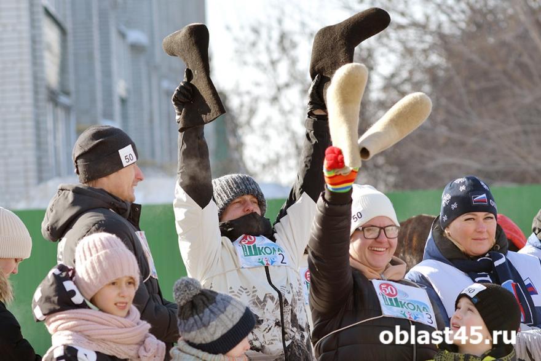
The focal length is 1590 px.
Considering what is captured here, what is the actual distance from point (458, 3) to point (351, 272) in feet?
74.1

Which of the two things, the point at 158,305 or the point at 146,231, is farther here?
the point at 146,231

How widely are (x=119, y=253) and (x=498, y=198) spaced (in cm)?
949

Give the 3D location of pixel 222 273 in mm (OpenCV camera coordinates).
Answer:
(-217, 418, 7163)

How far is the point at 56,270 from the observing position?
594 centimetres

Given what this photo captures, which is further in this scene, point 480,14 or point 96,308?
point 480,14

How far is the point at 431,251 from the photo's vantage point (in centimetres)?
828

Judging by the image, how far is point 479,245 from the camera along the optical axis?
813 cm

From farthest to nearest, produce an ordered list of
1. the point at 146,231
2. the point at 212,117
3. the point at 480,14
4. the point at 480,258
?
the point at 480,14 > the point at 146,231 > the point at 480,258 > the point at 212,117

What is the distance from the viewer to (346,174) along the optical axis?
5.71m

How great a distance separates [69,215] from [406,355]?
1.55 m

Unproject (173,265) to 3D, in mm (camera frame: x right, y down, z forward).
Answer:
(-805, 706, 13143)

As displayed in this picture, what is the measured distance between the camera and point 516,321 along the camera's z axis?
22.5ft

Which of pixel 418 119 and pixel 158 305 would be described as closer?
pixel 418 119

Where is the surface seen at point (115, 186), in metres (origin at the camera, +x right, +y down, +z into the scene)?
(-0.69, 0.02, 7.11)

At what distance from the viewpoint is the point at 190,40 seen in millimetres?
6770

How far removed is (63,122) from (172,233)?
1373 cm

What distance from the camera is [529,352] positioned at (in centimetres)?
758

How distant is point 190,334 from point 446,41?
75.8 feet

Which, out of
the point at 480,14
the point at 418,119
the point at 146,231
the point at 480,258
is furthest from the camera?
the point at 480,14

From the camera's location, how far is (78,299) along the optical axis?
19.1 feet

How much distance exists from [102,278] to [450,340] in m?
1.67

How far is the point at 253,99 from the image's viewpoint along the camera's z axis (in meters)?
32.9
